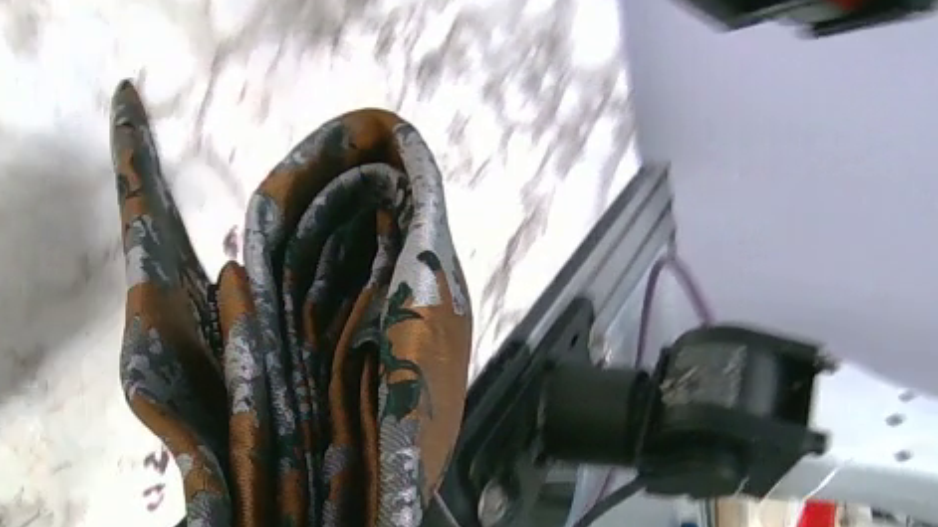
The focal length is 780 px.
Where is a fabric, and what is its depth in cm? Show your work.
Location: (301, 382)
Edges: (156, 431), (458, 419)
Span in the image = √((458 - 156)² + (431 - 419)²) = 302 px
True span ≈ 4.3 cm
Depth = focal length × true span / span in the image = 780 × 4.3 / 302 = 11.1 cm
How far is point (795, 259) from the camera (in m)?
0.664
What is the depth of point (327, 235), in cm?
12.6
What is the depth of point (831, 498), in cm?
39.0
